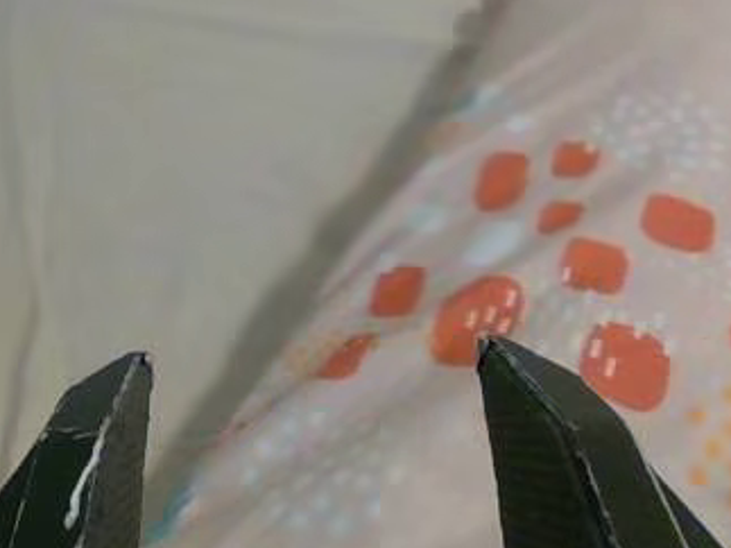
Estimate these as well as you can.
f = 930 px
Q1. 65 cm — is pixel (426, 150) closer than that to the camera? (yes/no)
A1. Yes

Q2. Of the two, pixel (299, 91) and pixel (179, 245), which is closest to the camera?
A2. pixel (179, 245)

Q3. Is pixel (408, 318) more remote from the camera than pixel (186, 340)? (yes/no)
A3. No

